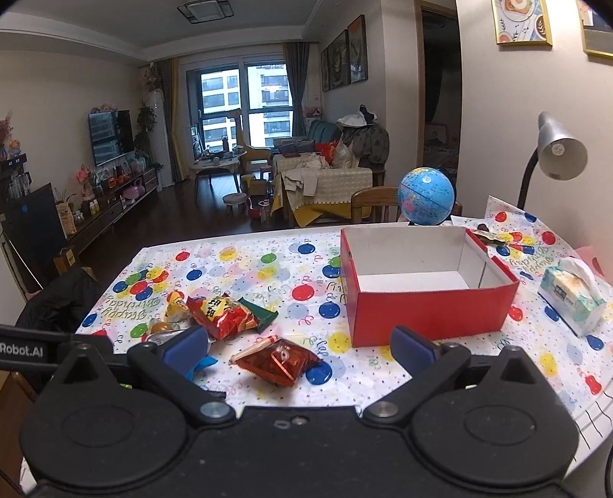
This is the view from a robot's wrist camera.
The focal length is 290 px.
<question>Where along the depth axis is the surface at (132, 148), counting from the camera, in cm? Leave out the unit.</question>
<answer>365.0</answer>
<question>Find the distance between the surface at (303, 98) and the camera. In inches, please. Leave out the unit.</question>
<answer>171.5</answer>
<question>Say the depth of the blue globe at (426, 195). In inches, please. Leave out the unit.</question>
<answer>22.2</answer>
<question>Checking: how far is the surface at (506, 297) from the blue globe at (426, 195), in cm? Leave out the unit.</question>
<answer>28.6</answer>
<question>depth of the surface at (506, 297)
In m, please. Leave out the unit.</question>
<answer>0.369</answer>
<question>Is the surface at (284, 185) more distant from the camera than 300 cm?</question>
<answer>No</answer>
